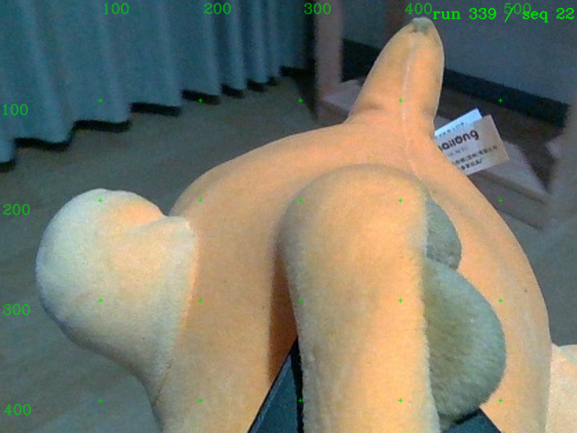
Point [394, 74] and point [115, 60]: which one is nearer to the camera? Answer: Point [394, 74], I think.
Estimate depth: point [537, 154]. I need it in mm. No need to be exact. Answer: 1128 mm, roughly.
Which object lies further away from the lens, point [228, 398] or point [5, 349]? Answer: Probably point [5, 349].
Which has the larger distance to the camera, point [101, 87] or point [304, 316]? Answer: Point [101, 87] sits farther back.
